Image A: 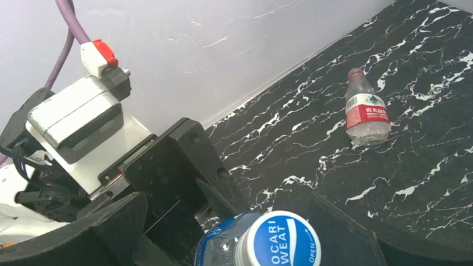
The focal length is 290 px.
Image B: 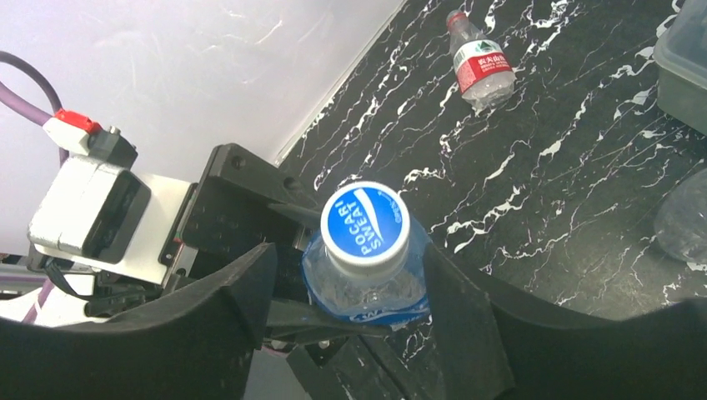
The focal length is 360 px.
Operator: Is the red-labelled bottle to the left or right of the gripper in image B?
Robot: right
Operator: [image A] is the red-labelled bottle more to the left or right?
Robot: right
